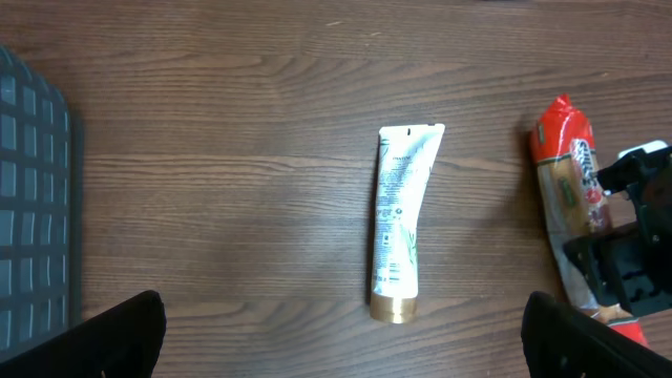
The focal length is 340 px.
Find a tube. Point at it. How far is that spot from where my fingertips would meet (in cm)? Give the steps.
Where the fingertips would meet: pixel (335, 310), depth ~ 9.5 cm
Tube: pixel (410, 142), depth ~ 37.3 cm
Ahead = object depth - fingertip depth = 37.3 - 9.5 = 27.8 cm
Right of the fingertips ~ 7.9 cm
Down from the fingertips ~ -8.6 cm
Total distance = sqrt(ahead**2 + right**2 + down**2) = sqrt(27.8**2 + 7.9**2 + (-8.6)**2) = 30.2 cm
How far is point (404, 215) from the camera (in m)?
0.346
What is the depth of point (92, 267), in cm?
36.1
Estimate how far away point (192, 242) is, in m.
0.373
